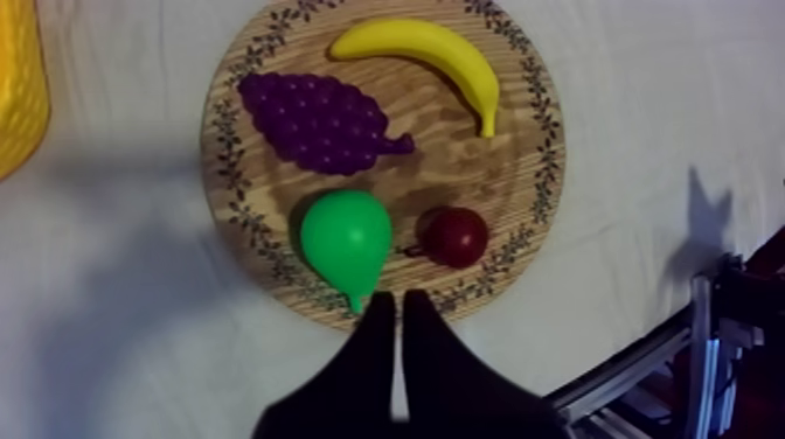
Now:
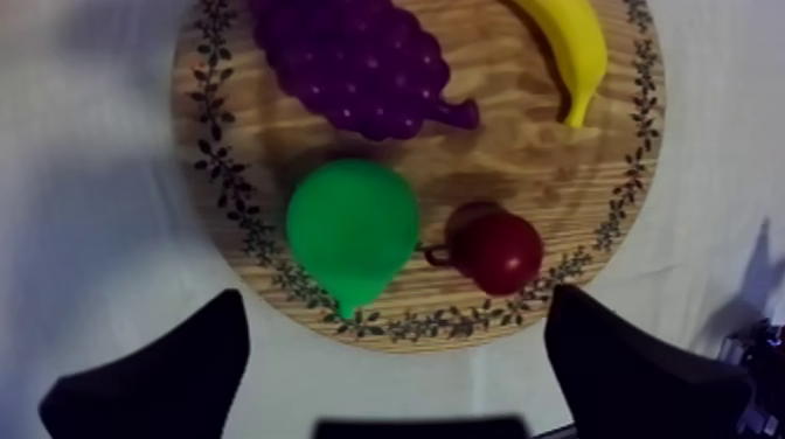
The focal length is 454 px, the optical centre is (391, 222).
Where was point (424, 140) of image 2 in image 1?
[383, 173]
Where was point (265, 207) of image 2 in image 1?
[284, 241]
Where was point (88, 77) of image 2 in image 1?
[138, 172]
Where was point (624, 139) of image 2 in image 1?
[532, 135]
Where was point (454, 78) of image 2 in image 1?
[393, 124]
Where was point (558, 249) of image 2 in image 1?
[504, 229]
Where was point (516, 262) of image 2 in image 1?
[468, 238]
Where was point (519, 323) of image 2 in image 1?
[490, 293]
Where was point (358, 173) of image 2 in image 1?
[341, 198]
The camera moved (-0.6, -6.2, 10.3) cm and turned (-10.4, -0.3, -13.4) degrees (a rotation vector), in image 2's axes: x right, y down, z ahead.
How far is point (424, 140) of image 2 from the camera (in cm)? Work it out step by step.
Match in image 1: (383, 173)
Lens distortion: small
With the camera's turn undone = (383, 173) rotated by (10.4, 0.3, 13.4) degrees = (407, 88)
Shift in y = 88 − 140 = -52 px
Pixels from centre = 88 − 222 = -134 px
Depth = (focal length × move down − pixels from centre × move ahead) ÷ shift = (454 × (-6.2) − (-134) × 10.3) ÷ (-52) = (-2814.8 − (-1380.2)) ÷ (-52) = -1434.6 ÷ (-52) = 27.6 cm
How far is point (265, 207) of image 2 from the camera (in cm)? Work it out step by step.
Match in image 1: (284, 241)
Lens distortion: small
With the camera's turn undone = (284, 241) rotated by (10.4, 0.3, 13.4) degrees = (293, 133)
Shift in y = 133 − 207 = -74 px
Pixels from centre = 133 − 222 = -89 px
Depth = (focal length × move down − pixels from centre × move ahead) ÷ shift = (454 × (-6.2) − (-89) × 10.3) ÷ (-74) = (-2814.8 − (-916.7)) ÷ (-74) = -1898.1 ÷ (-74) = 25.6 cm
